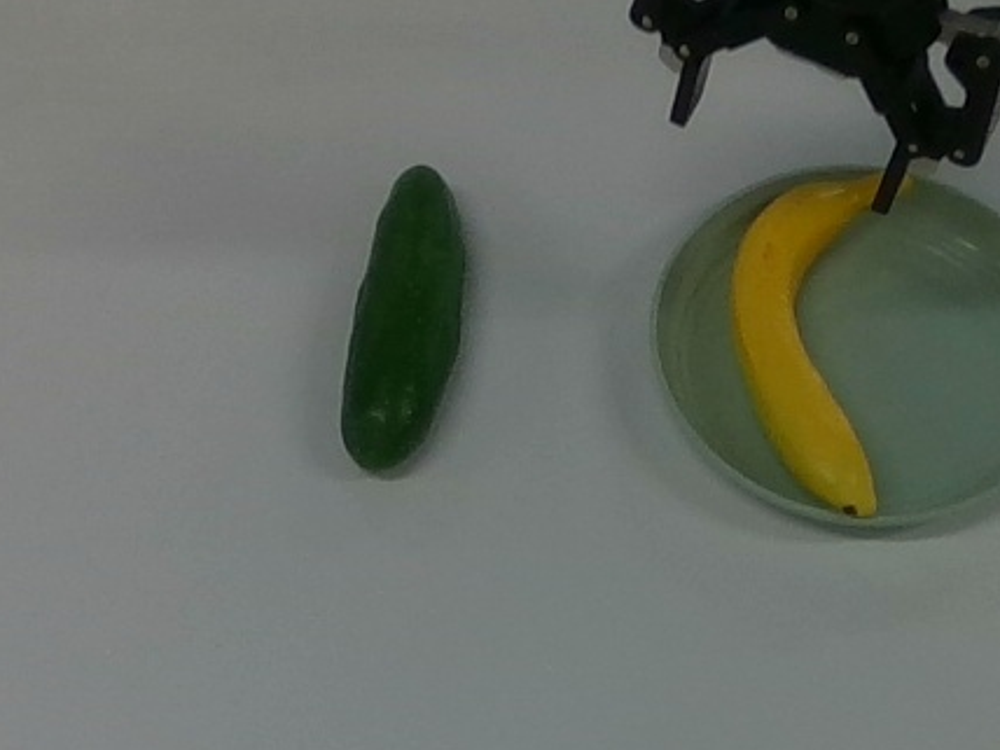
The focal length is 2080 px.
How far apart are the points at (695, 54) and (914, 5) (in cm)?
10.6
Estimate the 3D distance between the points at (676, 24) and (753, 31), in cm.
4.1
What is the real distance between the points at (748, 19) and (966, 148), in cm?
10.0
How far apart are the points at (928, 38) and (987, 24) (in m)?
0.02
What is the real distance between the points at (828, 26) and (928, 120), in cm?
6.0
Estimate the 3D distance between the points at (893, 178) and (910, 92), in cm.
4.2
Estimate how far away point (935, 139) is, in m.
0.84
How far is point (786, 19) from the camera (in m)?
0.80
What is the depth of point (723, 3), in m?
0.84
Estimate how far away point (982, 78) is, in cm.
79.7
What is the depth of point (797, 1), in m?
0.80
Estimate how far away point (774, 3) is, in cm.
80.2
